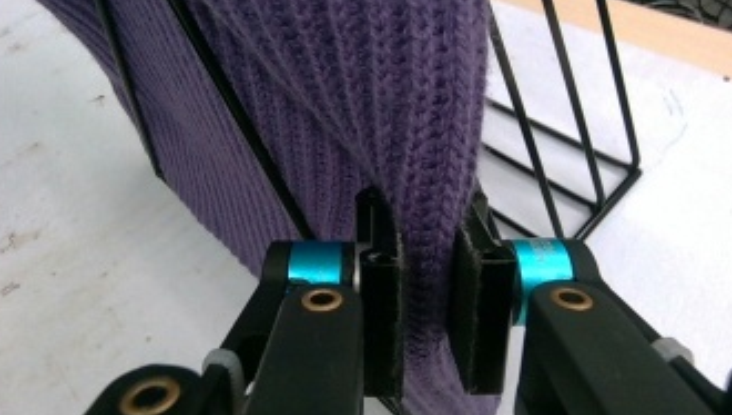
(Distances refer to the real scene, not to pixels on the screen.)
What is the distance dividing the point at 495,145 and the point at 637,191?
70 mm

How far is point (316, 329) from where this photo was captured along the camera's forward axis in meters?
0.065

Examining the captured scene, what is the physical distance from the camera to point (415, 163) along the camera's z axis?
3.43 inches

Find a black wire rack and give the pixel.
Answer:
[577, 116]

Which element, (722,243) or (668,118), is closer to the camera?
(722,243)

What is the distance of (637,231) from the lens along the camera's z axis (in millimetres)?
209

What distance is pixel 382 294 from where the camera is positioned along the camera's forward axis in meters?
0.085

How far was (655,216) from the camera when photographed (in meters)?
0.213

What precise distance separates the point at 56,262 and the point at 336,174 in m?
0.185

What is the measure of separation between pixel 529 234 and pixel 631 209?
49 mm

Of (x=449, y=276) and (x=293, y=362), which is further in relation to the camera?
(x=449, y=276)

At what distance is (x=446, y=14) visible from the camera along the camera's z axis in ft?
0.252

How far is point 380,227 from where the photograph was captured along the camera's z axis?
96 millimetres

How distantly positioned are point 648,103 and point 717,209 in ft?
0.246

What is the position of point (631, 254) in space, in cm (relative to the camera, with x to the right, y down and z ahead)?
(11.2, 2.0, 20.3)

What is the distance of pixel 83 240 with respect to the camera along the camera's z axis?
24.2 centimetres

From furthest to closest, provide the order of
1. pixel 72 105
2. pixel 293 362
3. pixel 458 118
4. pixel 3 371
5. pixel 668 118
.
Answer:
pixel 72 105 > pixel 668 118 > pixel 3 371 > pixel 458 118 > pixel 293 362

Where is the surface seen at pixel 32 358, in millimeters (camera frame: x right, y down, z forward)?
(-142, 64, 203)
